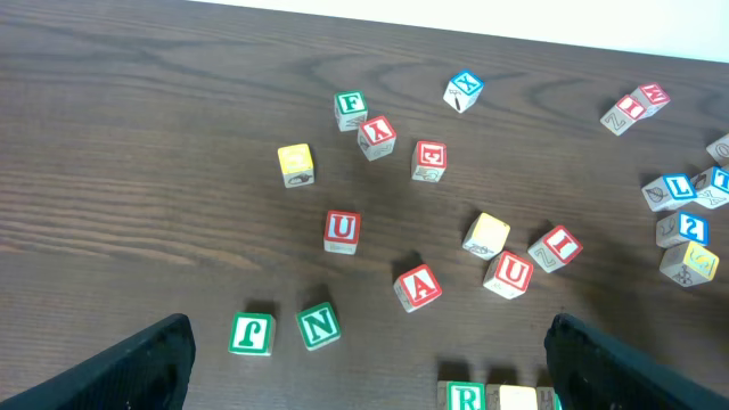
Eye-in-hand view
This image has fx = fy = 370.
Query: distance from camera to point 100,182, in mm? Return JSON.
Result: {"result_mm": 363}
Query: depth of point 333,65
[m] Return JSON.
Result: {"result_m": 0.46}
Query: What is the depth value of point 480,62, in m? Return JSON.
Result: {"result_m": 0.48}
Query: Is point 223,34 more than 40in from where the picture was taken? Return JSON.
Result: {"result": false}
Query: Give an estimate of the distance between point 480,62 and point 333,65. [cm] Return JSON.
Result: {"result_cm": 19}
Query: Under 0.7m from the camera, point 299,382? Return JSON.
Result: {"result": true}
